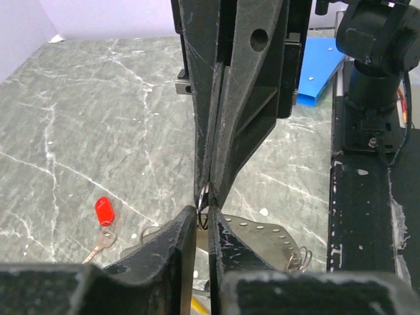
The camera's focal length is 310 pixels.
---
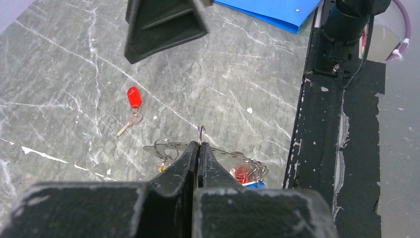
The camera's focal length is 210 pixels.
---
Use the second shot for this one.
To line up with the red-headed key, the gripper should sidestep left.
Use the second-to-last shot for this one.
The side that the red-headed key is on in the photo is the left.
